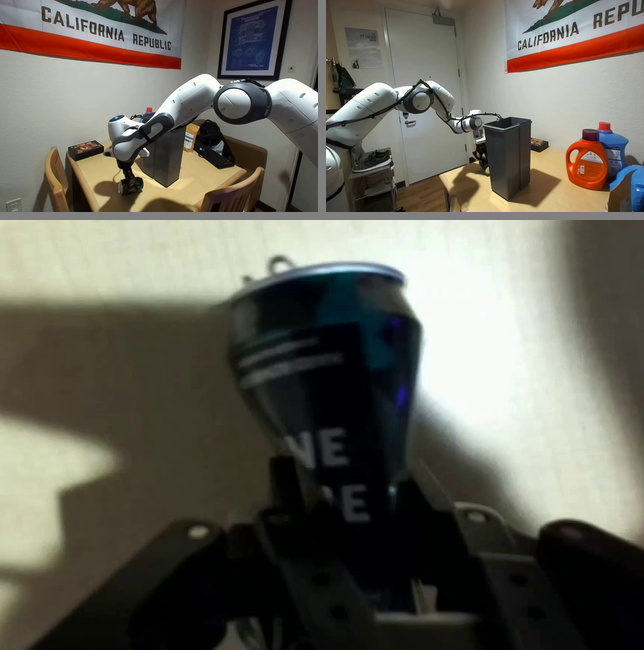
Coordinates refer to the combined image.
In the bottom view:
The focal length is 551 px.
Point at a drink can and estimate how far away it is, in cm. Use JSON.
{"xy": [326, 357], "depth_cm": 12.9}
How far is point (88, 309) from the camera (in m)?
0.209
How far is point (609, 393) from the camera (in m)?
0.210
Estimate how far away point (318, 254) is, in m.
0.205
